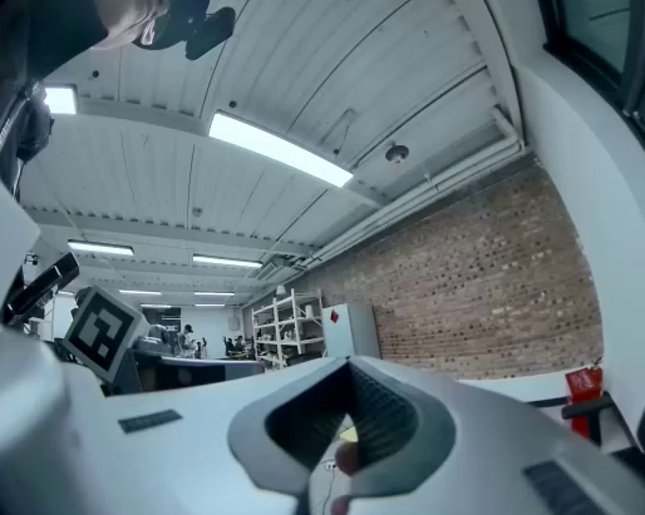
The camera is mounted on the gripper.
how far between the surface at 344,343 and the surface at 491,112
Approx. 3.01m.
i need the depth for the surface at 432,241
Approx. 2.00m.
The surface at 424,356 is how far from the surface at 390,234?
Approx. 1.66m.
